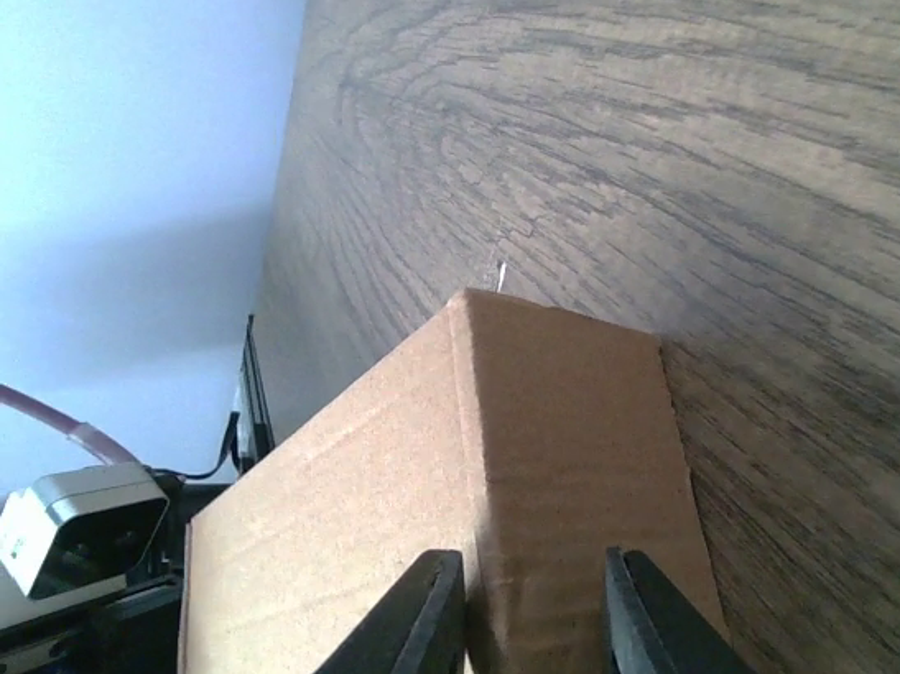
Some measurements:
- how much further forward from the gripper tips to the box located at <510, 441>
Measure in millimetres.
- Roughly 11 millimetres.
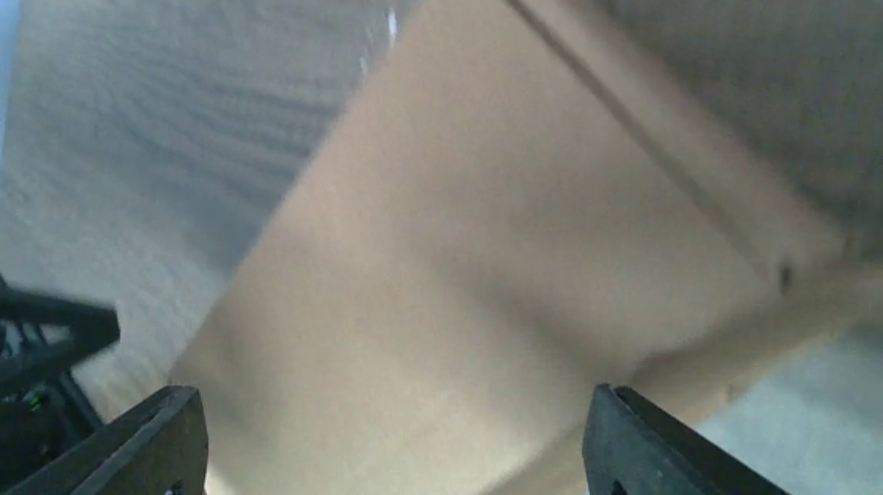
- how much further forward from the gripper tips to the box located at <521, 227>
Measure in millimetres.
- Roughly 30 millimetres.
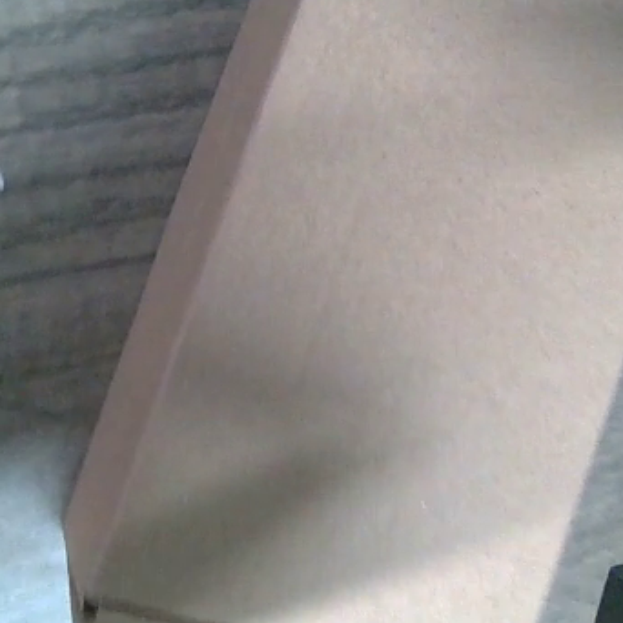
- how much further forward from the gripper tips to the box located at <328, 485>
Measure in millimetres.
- Roughly 33 millimetres.
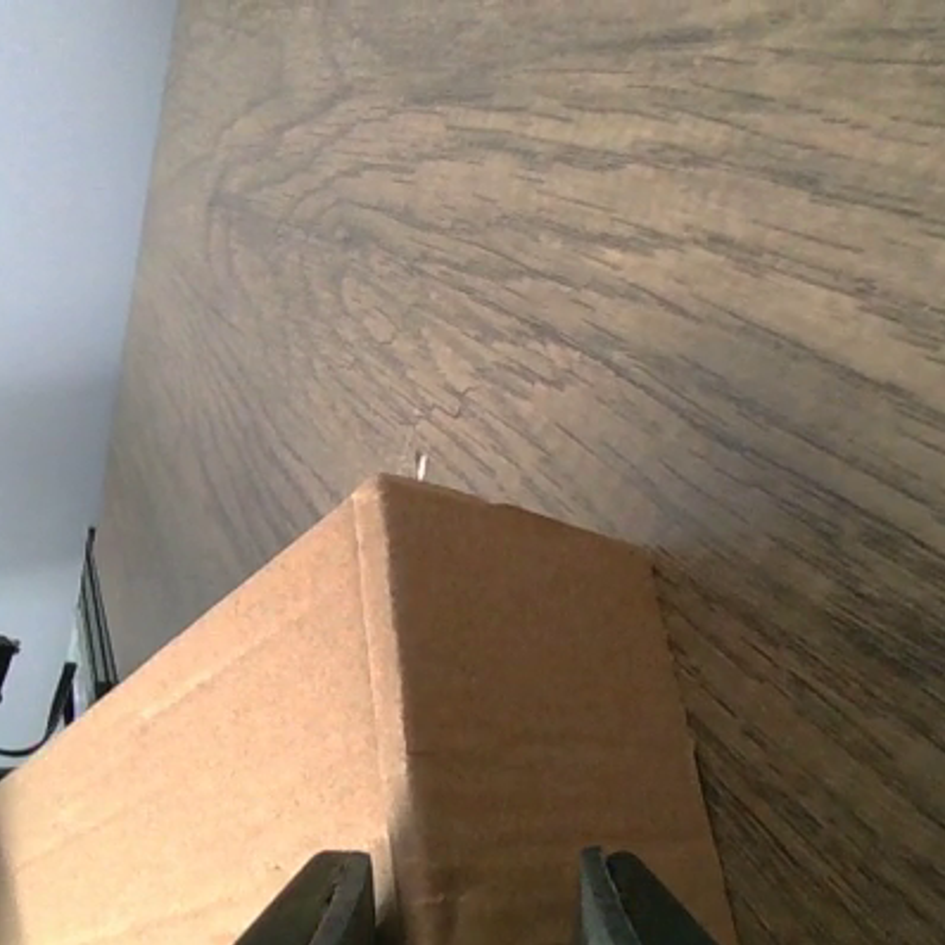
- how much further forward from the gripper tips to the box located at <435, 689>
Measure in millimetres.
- Roughly 11 millimetres.
